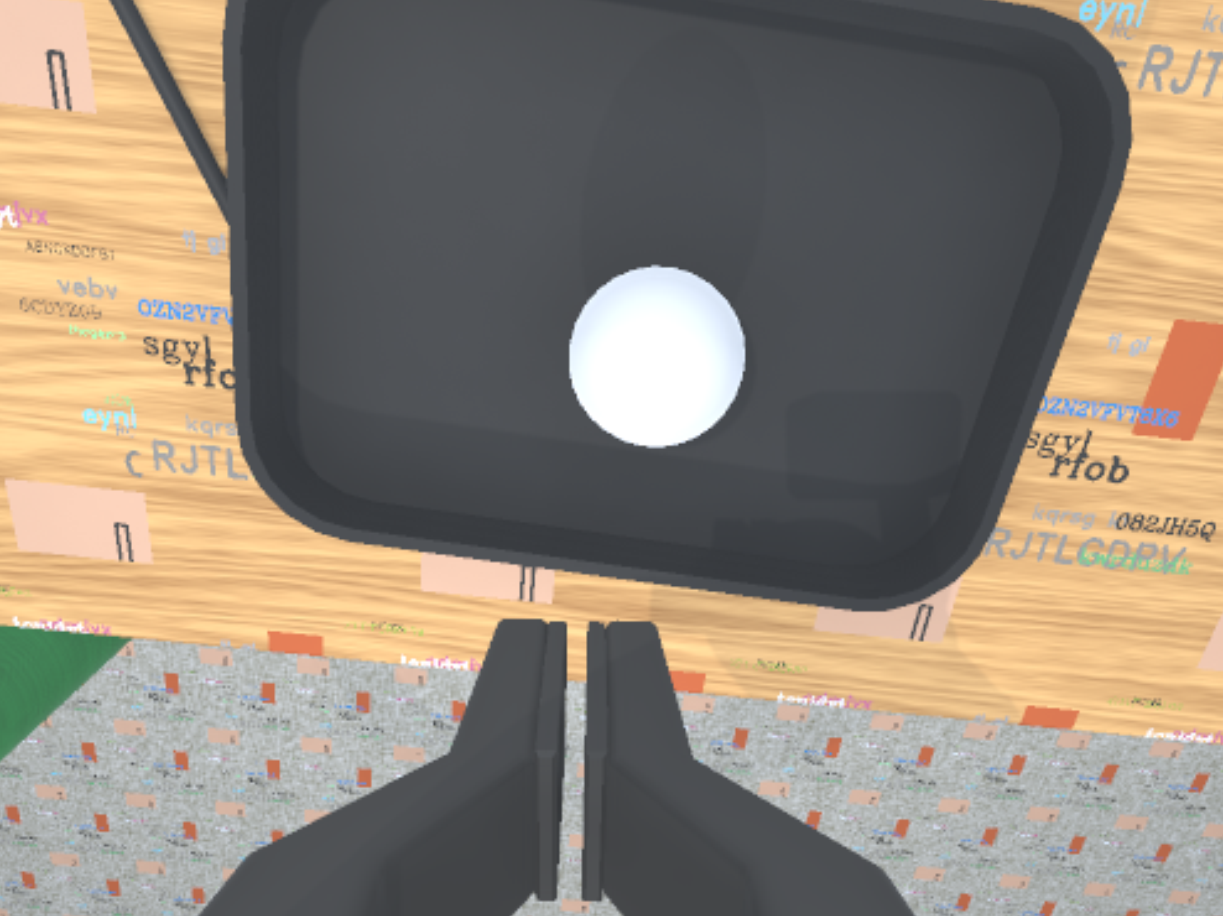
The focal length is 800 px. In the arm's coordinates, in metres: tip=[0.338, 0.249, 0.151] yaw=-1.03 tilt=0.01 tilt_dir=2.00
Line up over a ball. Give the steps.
Ball: at (657, 357)
Going straight down, the gripper lands at: (593, 410)
Gap right in the image: about 0.019 m
Gap up in the image: about 0.019 m
Image right, in the arm's axes = (cos(yaw), sin(yaw)) = (cos(-1.03), sin(-1.03)) = (0.515, -0.857)
Image up, in the arm's axes = (-sin(yaw), cos(yaw)) = (0.857, 0.515)
Move = gap right * image right + gap up * image up = 0.019 * (0.515, -0.857) + 0.019 * (0.857, 0.515) = (0.026, -0.006) m
New position = tip + move = (0.338, 0.249) + (0.026, -0.006) = (0.364, 0.243) m
Distance to move = sqrt(0.026^2 + (-0.006)^2) = 0.027 m
Already lined up (within 0.02 m)? 0.027 >= 0.02, so no
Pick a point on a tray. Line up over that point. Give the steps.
Tray: at (602, 152)
Going straight down, the gripper lands at: (593, 410)
Gap right in the image: about 0.001 m
Gap up in the image: about 0.075 m
Image right, in the arm's axes = (cos(yaw), sin(yaw)) = (cos(-1.03), sin(-1.03)) = (0.515, -0.857)
Image up, in the arm's axes = (-sin(yaw), cos(yaw)) = (0.857, 0.515)
Move = gap right * image right + gap up * image up = 0.001 * (0.515, -0.857) + 0.075 * (0.857, 0.515) = (0.065, 0.038) m
New position = tip + move = (0.338, 0.249) + (0.065, 0.038) = (0.403, 0.287) m
Distance to move = sqrt(0.065^2 + 0.038^2) = 0.075 m
Already lined up (within 0.02 m)? 0.075 >= 0.02, so no
